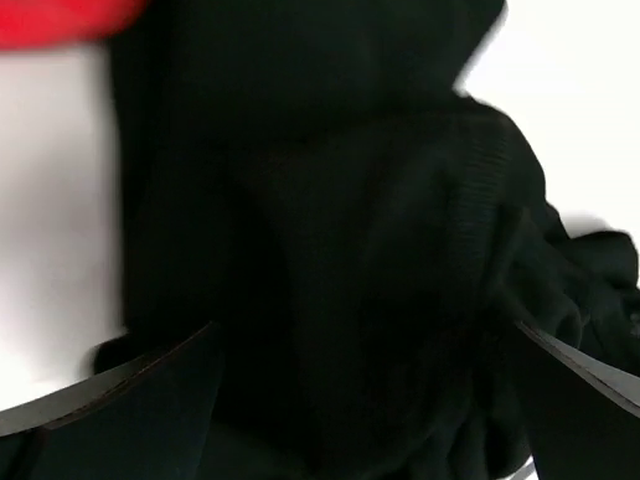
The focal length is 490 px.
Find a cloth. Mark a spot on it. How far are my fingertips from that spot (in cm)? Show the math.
Where the fingertips would meet: pixel (364, 332), depth ≈ 14.9 cm
Cloth: pixel (324, 204), depth ≈ 11.4 cm
Forward = object depth − fingertip depth = 11.4 − 14.9 = -3.5 cm
Right of the fingertips ≈ -0.9 cm
Down from the fingertips ≈ -3.4 cm
Total distance = √(forward² + right² + down²) = √((-3.5)² + (-0.9)² + (-3.4)²) = 5.0 cm
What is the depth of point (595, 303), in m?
0.201
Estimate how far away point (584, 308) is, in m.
0.197
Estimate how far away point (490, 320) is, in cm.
14.6
